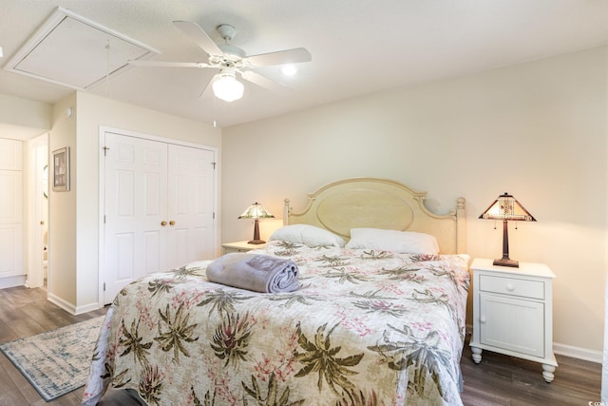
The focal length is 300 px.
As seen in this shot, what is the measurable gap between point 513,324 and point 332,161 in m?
2.29

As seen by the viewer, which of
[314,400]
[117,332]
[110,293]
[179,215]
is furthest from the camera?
[179,215]

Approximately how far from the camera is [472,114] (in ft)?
8.99

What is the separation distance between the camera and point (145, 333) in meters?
1.62

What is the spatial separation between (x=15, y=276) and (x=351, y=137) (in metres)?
5.02

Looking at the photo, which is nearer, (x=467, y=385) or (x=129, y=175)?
(x=467, y=385)

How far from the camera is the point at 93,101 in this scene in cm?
329

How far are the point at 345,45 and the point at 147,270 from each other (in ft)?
11.3

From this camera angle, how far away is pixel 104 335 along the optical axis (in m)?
1.78

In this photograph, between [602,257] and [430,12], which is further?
[602,257]

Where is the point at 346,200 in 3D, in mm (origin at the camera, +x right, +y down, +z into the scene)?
(465, -31, 3299)

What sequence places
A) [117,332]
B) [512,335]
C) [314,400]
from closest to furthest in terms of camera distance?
1. [314,400]
2. [117,332]
3. [512,335]

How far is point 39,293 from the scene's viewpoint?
12.9 feet

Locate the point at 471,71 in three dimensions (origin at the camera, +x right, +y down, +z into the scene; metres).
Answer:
(1.51, -1.18, 2.71)

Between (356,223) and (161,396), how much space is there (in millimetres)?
2250

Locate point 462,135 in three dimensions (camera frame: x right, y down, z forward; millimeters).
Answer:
(1471, -627, 2787)

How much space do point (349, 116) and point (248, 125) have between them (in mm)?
1635

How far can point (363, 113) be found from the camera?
10.9 ft

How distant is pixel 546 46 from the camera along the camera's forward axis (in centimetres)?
228

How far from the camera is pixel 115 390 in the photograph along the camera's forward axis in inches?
74.9

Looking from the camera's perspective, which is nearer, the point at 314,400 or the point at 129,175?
the point at 314,400

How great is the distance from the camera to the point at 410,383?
944mm

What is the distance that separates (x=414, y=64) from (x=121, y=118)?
325 centimetres
